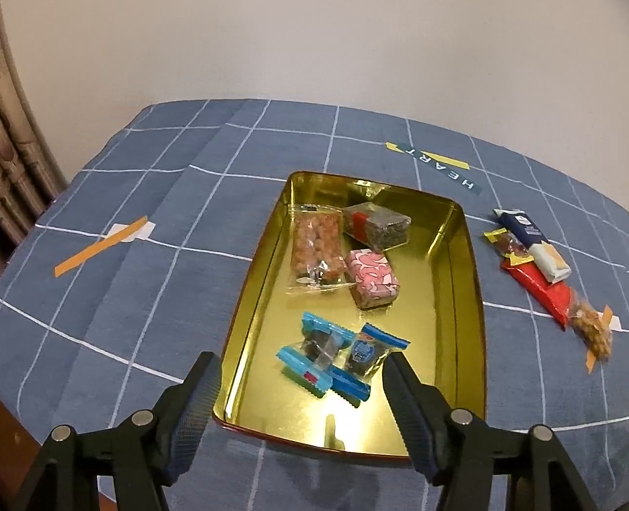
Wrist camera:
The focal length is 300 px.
Relative to the camera, the red packet seen at [542, 285] sits at a depth of 26.6 cm.
As the crow flies, the dark packet seen at [383, 226] to the gold tin seen at [466, 290] is 9.2 cm.
The gold tin seen at [466, 290] has a depth from the camera of 23.7 cm.
Between the dark packet seen at [383, 226] and the surface at [472, 330], the more distant from the lens is the dark packet seen at [383, 226].
Measured from the camera, the pink packet seen at [373, 278] is 24.5 cm away.
A straight line from the pink packet seen at [373, 278] to the red packet seen at [542, 285] would be 20.8 cm long.
The camera is separated from the surface at [205, 101] by 51.7 cm.
